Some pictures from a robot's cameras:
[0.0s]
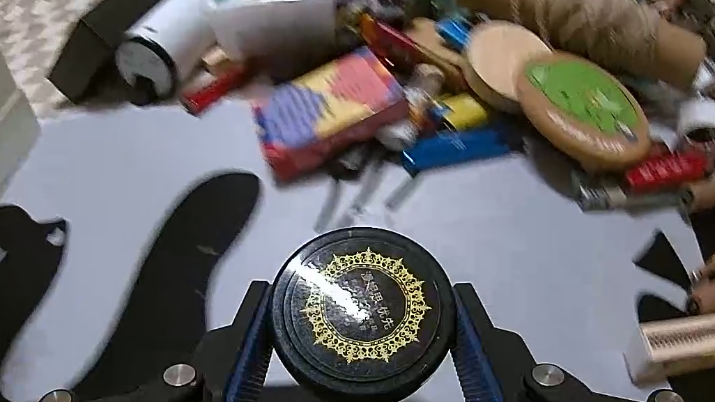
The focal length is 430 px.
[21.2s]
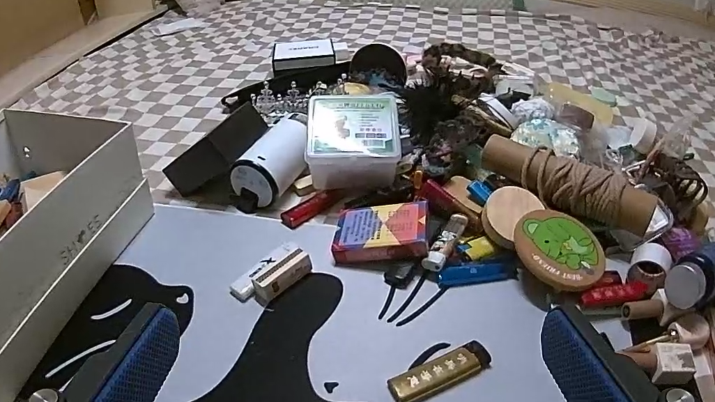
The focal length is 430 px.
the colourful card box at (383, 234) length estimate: 8.8 cm.
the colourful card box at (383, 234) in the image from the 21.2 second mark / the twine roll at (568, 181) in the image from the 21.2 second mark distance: 19.5 cm.
